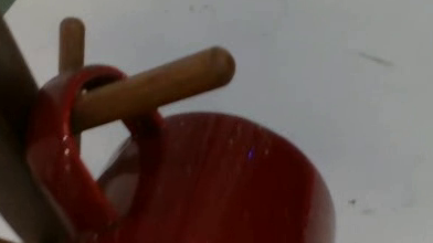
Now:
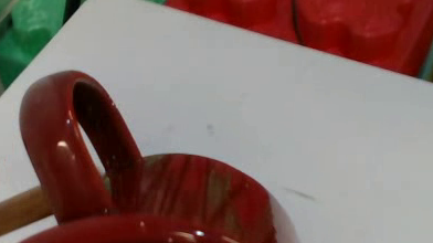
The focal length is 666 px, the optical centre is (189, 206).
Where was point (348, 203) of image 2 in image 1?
[428, 69]
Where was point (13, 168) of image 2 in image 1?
hidden
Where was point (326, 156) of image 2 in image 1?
[405, 16]
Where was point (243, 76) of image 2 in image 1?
out of view
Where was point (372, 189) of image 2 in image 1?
out of view
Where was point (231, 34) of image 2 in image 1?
out of view
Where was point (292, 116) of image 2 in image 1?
out of view
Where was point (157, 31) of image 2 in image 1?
out of view
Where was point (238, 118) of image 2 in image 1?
out of view
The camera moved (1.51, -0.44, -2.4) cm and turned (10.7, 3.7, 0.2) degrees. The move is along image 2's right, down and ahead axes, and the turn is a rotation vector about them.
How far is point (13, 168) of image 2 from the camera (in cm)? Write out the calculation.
Match in image 1: hidden, so can't triangulate
Depth: about 57.9 cm
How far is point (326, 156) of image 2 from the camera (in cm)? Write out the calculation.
Match in image 1: (405, 16)
Lens distortion: small
With the camera's turn undone = (405, 16) rotated by (-10.7, -3.7, -0.2) degrees = (351, 147)
Shift in x = 351 - 326 = 25 px
Pixels from centre = 351 - 189 = 162 px
Depth = (focal length * move right - pixels from centre * move ahead) / shift = (666 * 1.51 - 162 * (-2.4)) / 25 = (1005.66 - (-388.8)) / 25 = 1394.46 / 25 = 55.8 cm
